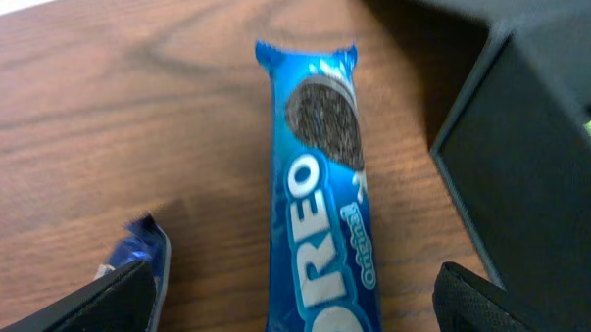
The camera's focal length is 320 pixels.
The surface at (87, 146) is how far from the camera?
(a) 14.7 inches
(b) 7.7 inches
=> (b)
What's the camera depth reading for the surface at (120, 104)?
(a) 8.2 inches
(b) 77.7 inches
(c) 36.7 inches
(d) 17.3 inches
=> (a)
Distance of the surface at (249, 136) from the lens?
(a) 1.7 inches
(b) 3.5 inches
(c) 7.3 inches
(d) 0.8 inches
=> (c)
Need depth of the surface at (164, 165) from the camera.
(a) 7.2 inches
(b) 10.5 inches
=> (a)
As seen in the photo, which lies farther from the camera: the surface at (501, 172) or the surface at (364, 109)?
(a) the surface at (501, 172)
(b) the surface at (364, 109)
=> (b)
